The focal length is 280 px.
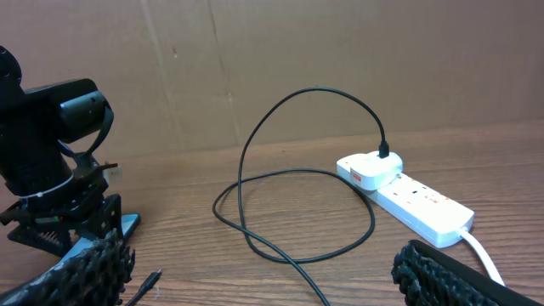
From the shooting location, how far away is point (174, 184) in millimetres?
536

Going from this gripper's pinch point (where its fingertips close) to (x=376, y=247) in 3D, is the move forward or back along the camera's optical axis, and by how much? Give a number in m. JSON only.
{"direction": "forward", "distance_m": 0.226}

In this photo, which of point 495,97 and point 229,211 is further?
point 495,97

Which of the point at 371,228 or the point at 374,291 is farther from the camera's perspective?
the point at 371,228

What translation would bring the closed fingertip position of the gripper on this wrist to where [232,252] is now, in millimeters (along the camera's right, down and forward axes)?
(-47, 93, 257)

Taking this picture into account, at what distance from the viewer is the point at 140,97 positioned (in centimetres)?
64.0

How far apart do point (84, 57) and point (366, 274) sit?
2.305ft

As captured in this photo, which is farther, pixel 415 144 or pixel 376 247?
pixel 415 144

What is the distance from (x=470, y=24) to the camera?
493mm

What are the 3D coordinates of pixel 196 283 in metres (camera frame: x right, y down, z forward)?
(-0.084, 0.151, 0.316)

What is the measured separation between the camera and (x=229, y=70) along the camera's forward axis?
23.10 inches

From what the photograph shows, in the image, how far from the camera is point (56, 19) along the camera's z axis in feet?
1.93

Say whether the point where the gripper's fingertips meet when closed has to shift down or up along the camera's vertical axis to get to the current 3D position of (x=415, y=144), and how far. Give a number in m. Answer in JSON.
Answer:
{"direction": "up", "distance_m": 0.048}

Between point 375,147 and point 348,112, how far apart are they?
0.10 m

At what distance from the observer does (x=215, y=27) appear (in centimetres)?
55.4

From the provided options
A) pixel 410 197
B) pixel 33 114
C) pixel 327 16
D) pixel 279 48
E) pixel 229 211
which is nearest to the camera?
pixel 33 114

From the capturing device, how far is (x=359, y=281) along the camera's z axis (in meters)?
0.28

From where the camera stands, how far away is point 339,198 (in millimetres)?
415

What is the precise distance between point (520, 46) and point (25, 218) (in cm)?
80.4

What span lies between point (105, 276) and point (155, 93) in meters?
0.61

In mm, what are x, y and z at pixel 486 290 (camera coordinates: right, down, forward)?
(49, 31, 62)

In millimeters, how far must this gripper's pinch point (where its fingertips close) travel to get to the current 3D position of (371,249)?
266

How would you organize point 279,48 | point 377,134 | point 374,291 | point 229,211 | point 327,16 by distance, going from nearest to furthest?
point 374,291 → point 229,211 → point 327,16 → point 279,48 → point 377,134

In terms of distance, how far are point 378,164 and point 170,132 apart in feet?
1.61

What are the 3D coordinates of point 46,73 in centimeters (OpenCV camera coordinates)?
(-52.6, -18.5, 64.4)

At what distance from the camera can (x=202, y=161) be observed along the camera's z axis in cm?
60.9

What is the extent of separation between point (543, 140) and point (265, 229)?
498mm
